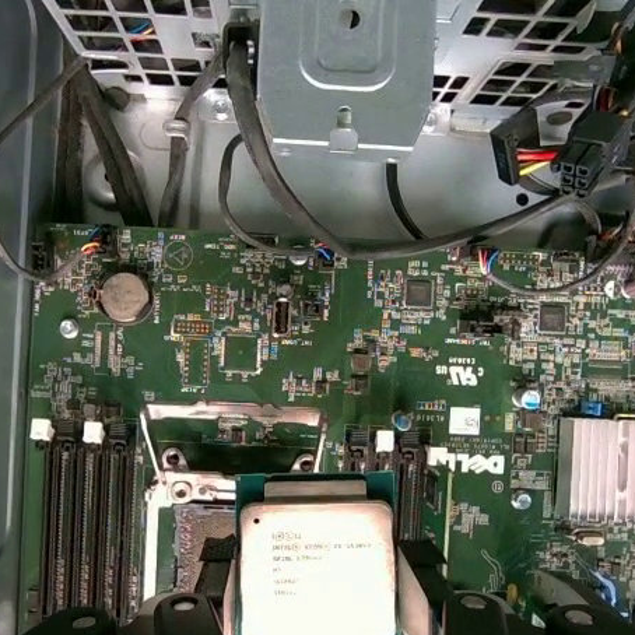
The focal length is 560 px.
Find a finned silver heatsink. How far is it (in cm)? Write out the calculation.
Position in the image: (616, 467)
Endpoints: (616, 421), (616, 522)
Size in pixels = 522 − 421 = 101 px
Real size ≈ 4.2 cm
Distance from the camera = focal length × real size ÷ size in pixels = 560 × 4.2 ÷ 101 = 23.3 cm
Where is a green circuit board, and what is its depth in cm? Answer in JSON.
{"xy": [258, 322], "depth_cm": 23.2}
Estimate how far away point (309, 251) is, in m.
0.210
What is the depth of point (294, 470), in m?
0.231
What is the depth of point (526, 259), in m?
0.235
